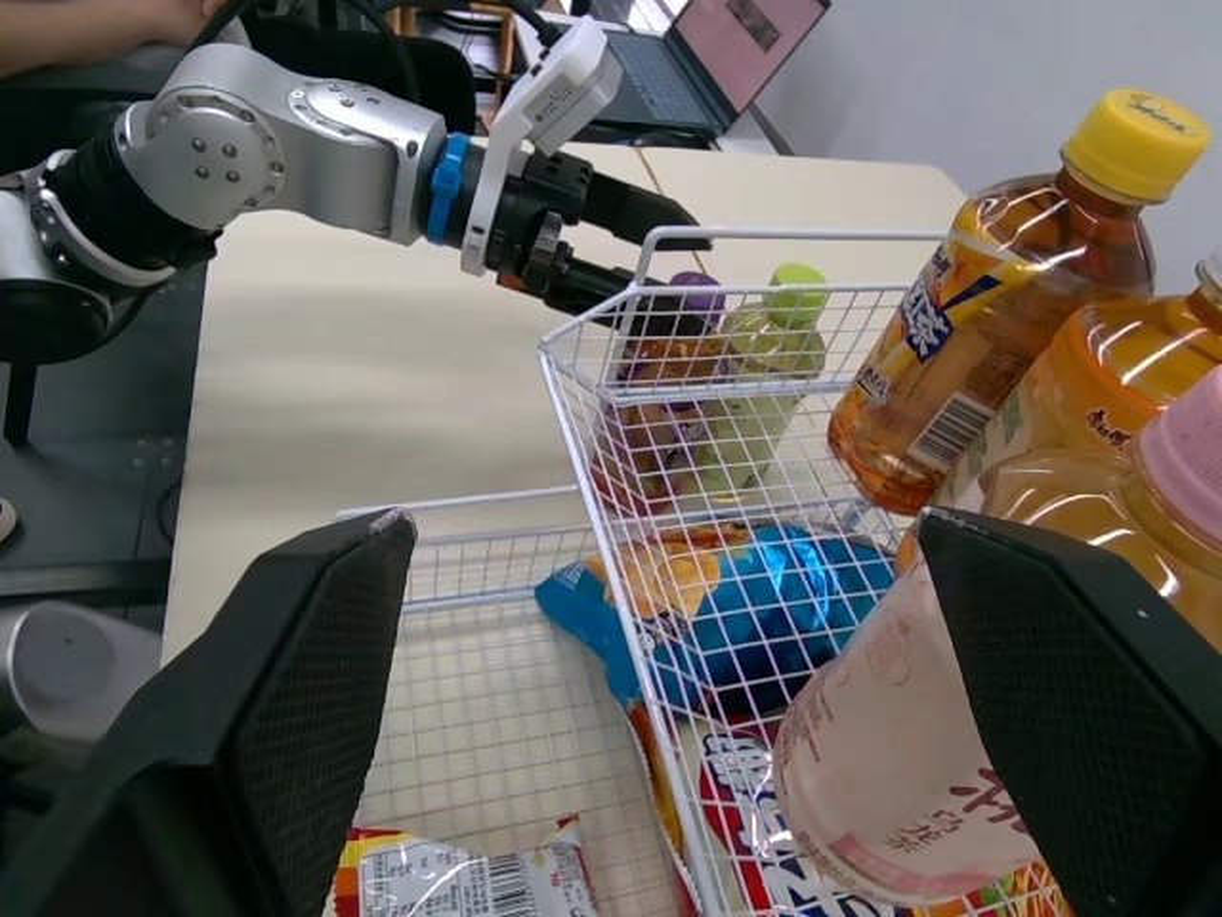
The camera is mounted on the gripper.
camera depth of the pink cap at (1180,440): 11.4 centimetres
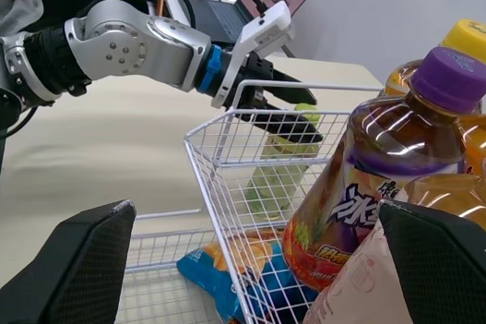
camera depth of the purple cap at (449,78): 15.1 centimetres
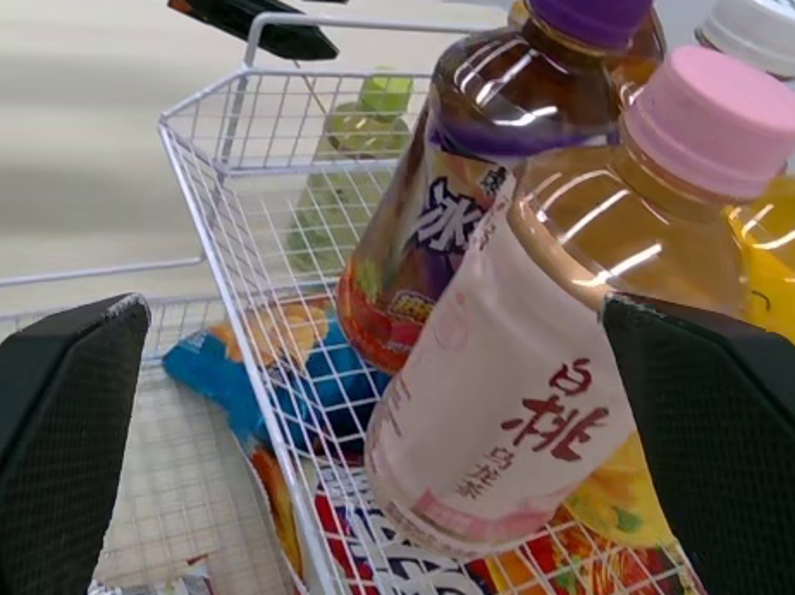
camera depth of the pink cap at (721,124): 12.4 centimetres
